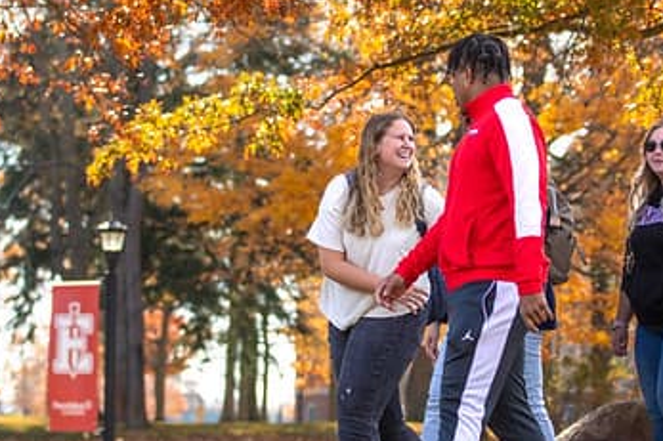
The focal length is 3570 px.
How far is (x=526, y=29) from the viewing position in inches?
1164

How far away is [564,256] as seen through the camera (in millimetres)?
17717

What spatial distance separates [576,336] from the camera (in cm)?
4956

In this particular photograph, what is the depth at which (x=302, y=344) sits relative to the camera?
73390mm

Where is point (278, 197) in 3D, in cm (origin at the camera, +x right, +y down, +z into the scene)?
(-74, -32, 4937)

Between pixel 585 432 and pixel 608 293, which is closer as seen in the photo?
pixel 585 432

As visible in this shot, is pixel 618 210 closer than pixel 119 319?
Yes

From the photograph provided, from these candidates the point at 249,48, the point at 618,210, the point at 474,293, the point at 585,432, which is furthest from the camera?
the point at 249,48

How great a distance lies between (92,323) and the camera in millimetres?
41023

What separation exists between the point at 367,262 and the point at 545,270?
1771 mm

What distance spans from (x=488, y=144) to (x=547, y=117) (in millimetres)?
30231

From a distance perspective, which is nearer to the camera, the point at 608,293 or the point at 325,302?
the point at 325,302

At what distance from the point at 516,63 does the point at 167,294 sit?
87.6 ft

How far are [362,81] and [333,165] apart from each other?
16937mm

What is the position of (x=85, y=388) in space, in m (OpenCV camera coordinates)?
(-2.89, 1.97, 42.14)

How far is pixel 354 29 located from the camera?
113 feet

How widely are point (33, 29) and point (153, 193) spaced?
1776 cm

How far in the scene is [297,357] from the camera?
76.0 metres

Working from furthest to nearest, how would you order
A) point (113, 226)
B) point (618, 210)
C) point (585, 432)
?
point (618, 210), point (113, 226), point (585, 432)

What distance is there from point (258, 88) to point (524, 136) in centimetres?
1726

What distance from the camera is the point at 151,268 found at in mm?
69268

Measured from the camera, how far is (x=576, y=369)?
4951 cm

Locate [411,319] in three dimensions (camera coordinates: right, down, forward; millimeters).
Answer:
(364, 451, 16197)
